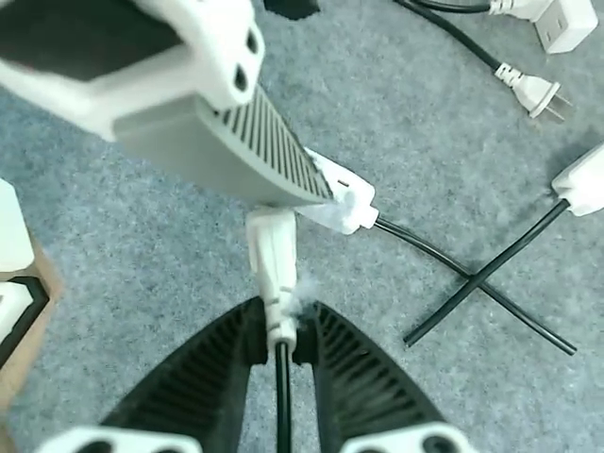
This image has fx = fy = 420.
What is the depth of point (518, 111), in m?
0.273
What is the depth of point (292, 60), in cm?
25.6
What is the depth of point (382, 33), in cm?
27.2
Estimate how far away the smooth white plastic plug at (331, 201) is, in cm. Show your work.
Real size ≈ 3.2 cm
Endpoints: (321, 223), (348, 169)
Size in the image = √((348 - 321)² + (223 - 169)²) = 60 px
Depth = focal length × real size / size in the image = 420 × 3.2 / 60 = 22.4 cm
